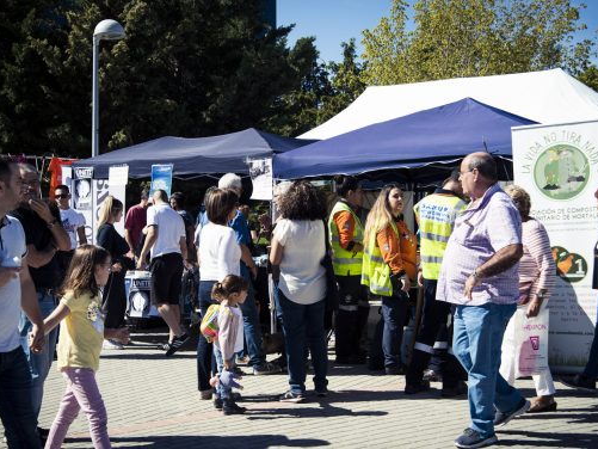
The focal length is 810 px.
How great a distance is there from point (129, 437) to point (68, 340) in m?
1.32

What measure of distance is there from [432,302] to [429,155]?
6.93 feet

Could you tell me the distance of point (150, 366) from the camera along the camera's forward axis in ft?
29.6

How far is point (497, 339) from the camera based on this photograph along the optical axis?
17.5 ft

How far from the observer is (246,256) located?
800 centimetres

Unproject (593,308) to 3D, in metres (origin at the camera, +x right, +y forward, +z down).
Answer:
(2.78, 7.70, 0.79)

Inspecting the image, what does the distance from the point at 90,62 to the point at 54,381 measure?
2026 centimetres

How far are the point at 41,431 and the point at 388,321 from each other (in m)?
3.51

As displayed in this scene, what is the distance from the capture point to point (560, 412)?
6484 millimetres

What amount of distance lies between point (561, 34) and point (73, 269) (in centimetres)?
3036

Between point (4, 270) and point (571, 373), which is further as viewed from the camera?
point (571, 373)

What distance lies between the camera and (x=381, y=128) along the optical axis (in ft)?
32.6

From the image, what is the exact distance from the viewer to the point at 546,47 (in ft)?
104

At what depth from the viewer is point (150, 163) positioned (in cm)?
1275

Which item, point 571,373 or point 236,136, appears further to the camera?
point 236,136

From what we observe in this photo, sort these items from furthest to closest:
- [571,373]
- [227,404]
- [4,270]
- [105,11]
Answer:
[105,11] → [571,373] → [227,404] → [4,270]

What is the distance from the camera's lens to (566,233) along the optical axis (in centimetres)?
784

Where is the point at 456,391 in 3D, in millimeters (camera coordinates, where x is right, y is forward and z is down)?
(1374, 7116, 1452)

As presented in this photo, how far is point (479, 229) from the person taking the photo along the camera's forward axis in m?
5.30

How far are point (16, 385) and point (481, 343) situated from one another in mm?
2838

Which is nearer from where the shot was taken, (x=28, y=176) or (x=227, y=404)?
(x=28, y=176)

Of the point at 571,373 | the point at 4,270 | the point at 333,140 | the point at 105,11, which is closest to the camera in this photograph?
the point at 4,270

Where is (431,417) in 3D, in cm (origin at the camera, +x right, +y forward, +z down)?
(103, 637, 151)
